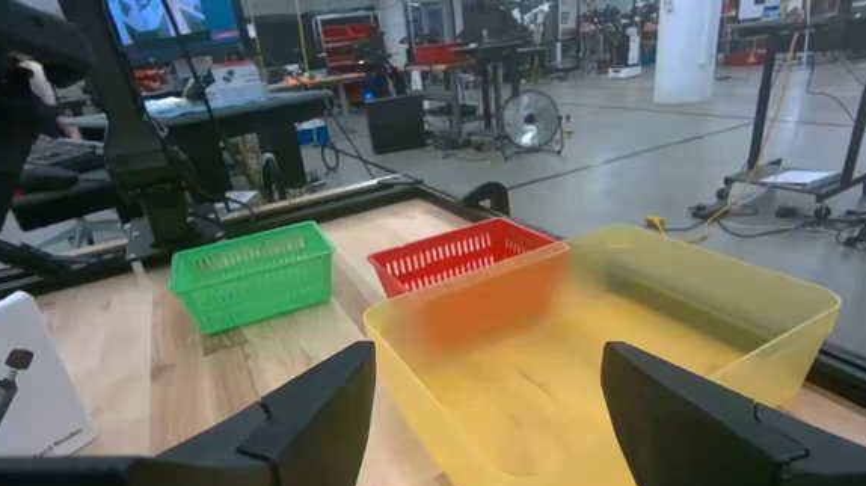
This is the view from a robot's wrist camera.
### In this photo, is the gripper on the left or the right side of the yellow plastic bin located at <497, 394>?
Left.

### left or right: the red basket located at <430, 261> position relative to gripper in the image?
Left.

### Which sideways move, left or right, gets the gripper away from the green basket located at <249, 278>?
Right.

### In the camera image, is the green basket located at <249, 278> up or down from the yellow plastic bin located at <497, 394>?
Up.

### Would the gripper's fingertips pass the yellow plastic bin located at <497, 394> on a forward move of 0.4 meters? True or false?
True.

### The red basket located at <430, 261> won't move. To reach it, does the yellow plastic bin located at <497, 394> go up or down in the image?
Up.

